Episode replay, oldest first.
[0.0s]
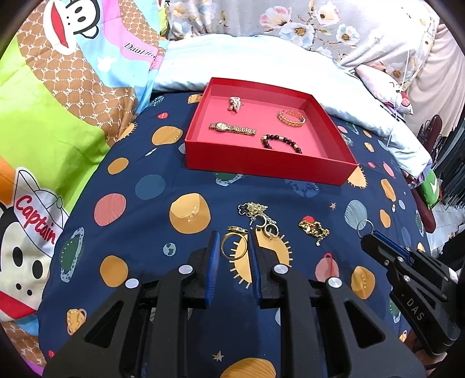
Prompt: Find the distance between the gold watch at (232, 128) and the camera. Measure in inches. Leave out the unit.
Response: 11.4

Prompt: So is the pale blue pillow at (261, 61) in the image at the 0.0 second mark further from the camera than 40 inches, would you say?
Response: no

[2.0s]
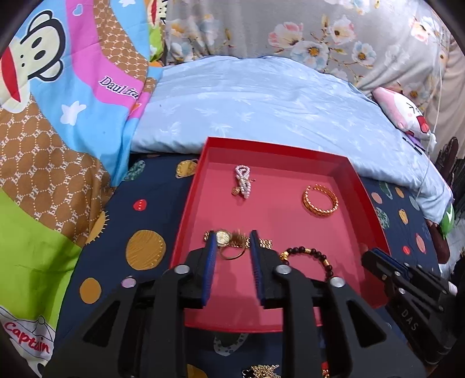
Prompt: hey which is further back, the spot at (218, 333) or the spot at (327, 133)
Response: spot at (327, 133)

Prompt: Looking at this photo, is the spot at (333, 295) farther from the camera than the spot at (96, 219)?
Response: no

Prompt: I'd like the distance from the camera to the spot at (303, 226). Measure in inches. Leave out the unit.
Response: 8.7

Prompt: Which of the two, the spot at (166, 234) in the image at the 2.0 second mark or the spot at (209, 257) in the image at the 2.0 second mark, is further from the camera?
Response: spot at (166, 234) in the image at the 2.0 second mark

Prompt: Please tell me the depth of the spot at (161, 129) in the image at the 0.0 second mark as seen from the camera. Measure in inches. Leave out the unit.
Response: 11.1

